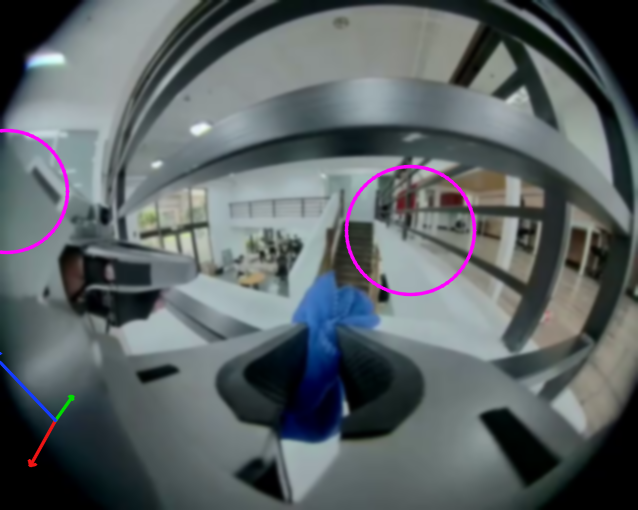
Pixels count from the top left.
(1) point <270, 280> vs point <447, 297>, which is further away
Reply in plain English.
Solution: Point <270, 280> is more distant.
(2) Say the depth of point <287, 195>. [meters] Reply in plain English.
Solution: Looks like 6.83 meters.
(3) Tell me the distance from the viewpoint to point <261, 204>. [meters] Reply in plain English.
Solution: 7.21 meters, roughly.
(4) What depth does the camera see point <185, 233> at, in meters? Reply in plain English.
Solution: It's about 5.75 meters away.
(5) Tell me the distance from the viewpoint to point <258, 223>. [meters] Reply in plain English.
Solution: It's 7.36 meters away.
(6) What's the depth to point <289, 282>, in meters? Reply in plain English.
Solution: It's about 2.46 meters away.
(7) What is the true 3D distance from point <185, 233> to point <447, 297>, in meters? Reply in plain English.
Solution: Looks like 8.75 meters.
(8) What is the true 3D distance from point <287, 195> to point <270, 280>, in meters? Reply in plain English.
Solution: Roughly 4.08 meters in a straight line.
